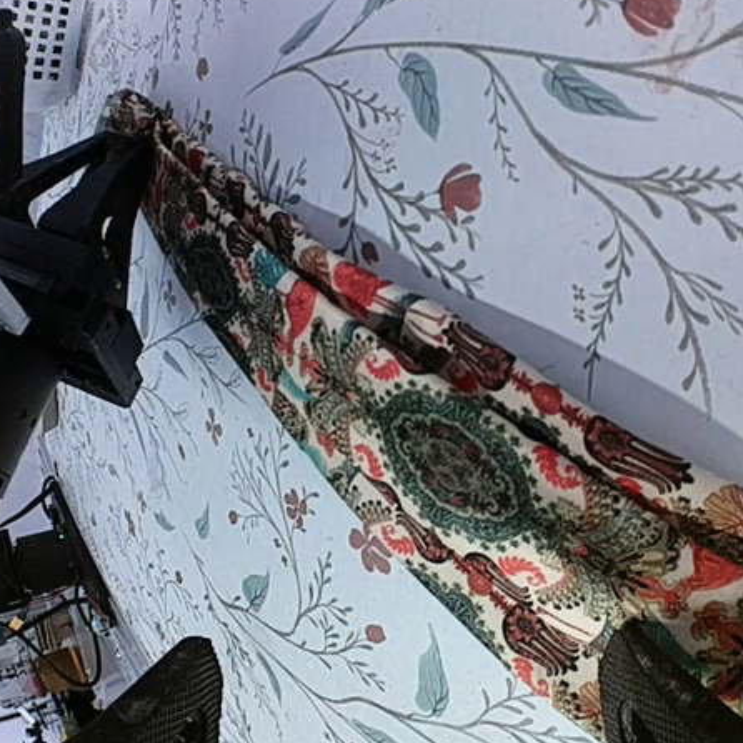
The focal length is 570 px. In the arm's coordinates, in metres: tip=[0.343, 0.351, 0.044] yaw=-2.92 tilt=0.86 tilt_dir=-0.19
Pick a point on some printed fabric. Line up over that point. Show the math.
Printed fabric: pixel (545, 523)
Spot straight below the gripper: (495, 610)
Offset right in the picture ≈ 0.012 m
Offset up in the picture ≈ 0.024 m
Picture right, in the arm's axes = (cos(yaw), sin(yaw)) = (cos(-2.92), sin(-2.92)) = (-0.976, -0.220)
Picture up, in the arm's axes = (-sin(yaw), cos(yaw)) = (0.220, -0.976)
Move = offset right · picture right + offset up · picture up = 0.012 · (-0.976, -0.220) + 0.024 · (0.220, -0.976) = (-0.006, -0.026) m
Goal = tip + move = (0.343, 0.351) + (-0.006, -0.026) = (0.337, 0.325) m
Length of the move = √((-0.006)² + (-0.026)²) = 0.027 m
Lined up to begin with (within 0.02 m)? 0.027 ≥ 0.02, so no
